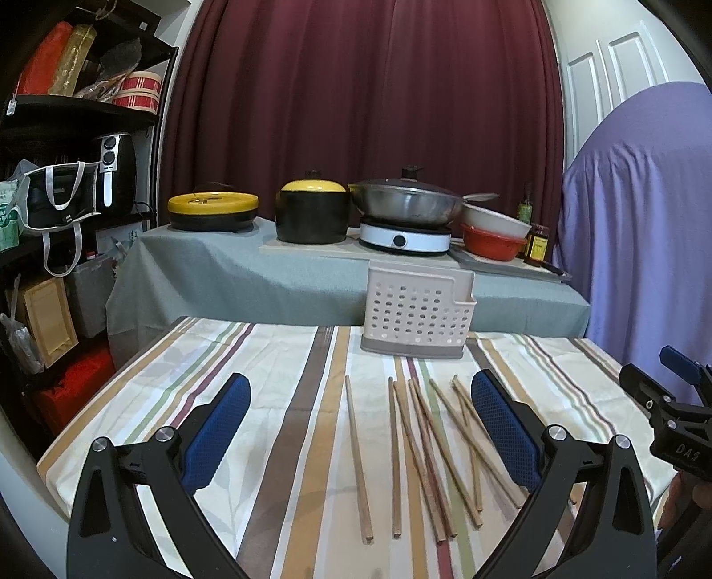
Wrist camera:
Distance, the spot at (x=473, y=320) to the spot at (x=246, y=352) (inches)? 19.5
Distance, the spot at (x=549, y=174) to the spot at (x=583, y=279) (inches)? 16.8
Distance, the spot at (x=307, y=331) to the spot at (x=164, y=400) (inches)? 11.5
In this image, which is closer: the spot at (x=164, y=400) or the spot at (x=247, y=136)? spot at (x=164, y=400)
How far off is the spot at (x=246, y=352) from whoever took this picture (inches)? 16.5
